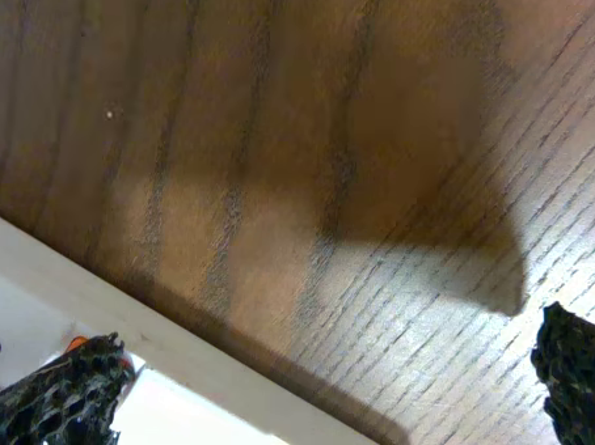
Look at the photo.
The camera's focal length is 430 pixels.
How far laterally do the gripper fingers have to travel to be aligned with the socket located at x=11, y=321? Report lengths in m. 0.07 to the left
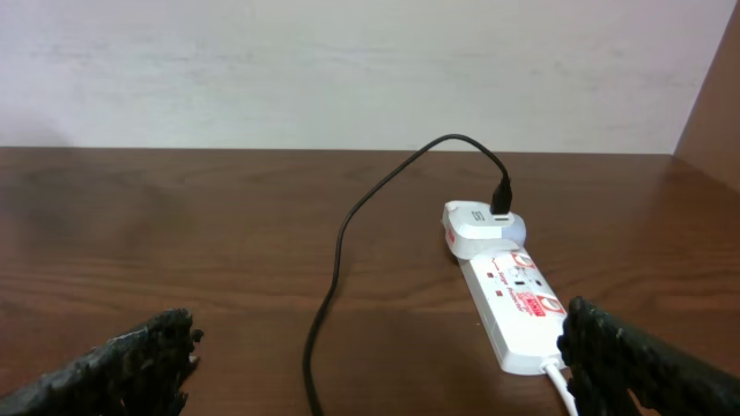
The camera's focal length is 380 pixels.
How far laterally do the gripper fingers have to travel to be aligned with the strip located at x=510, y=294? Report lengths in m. 0.12 to the right
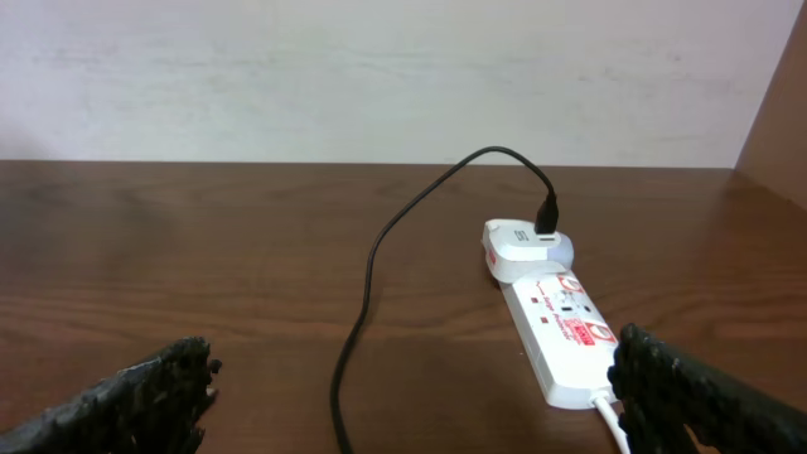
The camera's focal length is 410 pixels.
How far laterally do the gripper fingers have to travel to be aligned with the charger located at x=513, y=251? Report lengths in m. 0.09 to the right
